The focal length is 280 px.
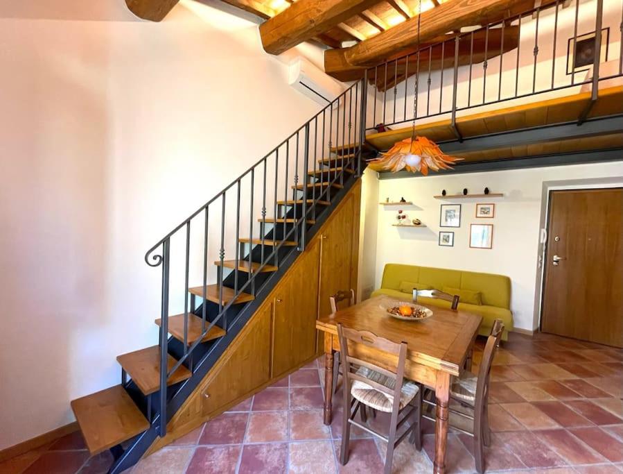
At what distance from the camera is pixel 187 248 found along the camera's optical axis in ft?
5.97

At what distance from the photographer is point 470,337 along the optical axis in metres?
1.78

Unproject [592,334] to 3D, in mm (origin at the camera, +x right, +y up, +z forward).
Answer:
(3816, -1328, 3785)

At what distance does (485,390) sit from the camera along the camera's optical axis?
166cm

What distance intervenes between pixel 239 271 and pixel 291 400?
1182 millimetres

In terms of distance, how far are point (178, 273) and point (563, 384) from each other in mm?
3787

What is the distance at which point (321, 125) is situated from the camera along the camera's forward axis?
3.88 meters

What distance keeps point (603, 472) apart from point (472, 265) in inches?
114

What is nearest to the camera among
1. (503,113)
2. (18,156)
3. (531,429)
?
(18,156)

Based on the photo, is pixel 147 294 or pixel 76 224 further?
pixel 147 294

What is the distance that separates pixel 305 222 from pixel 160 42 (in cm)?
194

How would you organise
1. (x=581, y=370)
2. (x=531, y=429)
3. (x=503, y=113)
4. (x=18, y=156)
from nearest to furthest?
(x=18, y=156) < (x=531, y=429) < (x=503, y=113) < (x=581, y=370)

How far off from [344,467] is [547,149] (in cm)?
410

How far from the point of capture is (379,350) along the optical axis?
178 cm

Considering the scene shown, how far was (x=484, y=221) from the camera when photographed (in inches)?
167

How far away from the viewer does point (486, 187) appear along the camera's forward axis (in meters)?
4.22

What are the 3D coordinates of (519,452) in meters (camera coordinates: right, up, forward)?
(1.36, -1.41, 1.83)

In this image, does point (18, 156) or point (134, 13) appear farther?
point (134, 13)

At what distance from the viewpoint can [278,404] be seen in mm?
2258

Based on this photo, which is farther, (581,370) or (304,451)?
(581,370)

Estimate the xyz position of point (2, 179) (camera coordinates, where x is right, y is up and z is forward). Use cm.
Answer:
(-185, 34, 167)

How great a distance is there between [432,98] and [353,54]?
6.19 ft

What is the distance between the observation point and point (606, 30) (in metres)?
3.33
